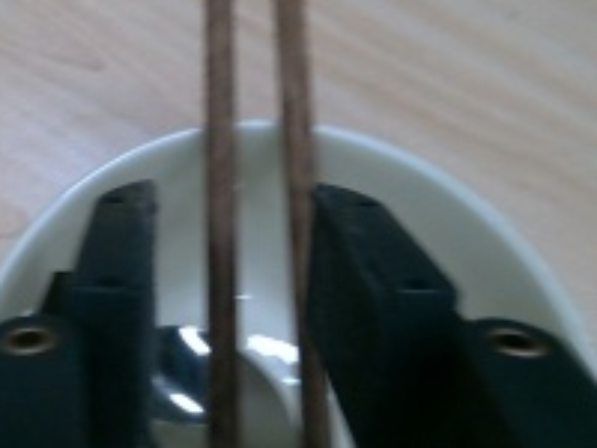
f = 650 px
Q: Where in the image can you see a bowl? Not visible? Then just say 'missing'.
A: x=446, y=219
